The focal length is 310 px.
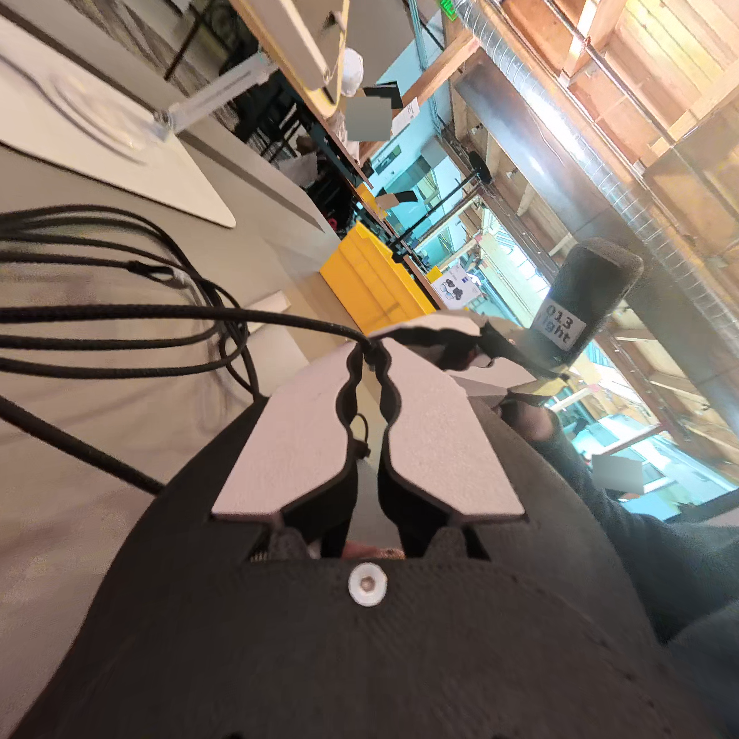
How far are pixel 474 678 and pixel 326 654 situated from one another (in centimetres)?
1.9

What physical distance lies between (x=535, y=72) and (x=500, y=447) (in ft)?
15.211

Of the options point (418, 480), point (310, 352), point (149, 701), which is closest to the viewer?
point (149, 701)

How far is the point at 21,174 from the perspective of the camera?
7.06 inches

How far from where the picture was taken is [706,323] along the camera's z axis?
3.211m

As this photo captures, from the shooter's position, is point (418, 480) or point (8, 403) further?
point (8, 403)

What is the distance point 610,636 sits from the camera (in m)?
0.047

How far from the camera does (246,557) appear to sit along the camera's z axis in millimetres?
56

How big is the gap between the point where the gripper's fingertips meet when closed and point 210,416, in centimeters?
10.9

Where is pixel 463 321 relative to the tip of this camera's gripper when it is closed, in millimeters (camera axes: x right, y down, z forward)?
(74, -27, 103)

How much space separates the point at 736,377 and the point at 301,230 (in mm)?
4728

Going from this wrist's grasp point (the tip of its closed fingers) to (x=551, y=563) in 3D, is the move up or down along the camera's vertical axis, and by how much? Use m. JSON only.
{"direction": "down", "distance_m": 0.045}

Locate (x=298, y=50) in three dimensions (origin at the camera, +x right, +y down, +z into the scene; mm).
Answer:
(-61, -271, 263)

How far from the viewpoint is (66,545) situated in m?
0.106

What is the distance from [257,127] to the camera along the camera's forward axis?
7.144 ft

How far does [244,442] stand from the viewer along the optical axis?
79 mm

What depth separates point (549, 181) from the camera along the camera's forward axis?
3.789 m

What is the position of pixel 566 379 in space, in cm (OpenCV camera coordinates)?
(14.8, 0.7, 23.2)

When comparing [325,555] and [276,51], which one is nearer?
[325,555]

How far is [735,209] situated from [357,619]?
14.366ft

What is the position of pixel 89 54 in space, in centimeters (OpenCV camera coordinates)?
(-30.2, -34.0, 33.4)

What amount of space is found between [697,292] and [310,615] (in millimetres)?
4482

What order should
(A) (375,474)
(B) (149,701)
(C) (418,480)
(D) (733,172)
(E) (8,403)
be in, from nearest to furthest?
(B) (149,701), (C) (418,480), (E) (8,403), (A) (375,474), (D) (733,172)

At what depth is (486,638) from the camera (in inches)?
1.71

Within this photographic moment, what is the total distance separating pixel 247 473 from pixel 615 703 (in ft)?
0.226

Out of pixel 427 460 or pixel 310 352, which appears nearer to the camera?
pixel 427 460

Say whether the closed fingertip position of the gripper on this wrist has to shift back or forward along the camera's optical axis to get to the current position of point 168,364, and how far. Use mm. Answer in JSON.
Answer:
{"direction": "forward", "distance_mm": 38}
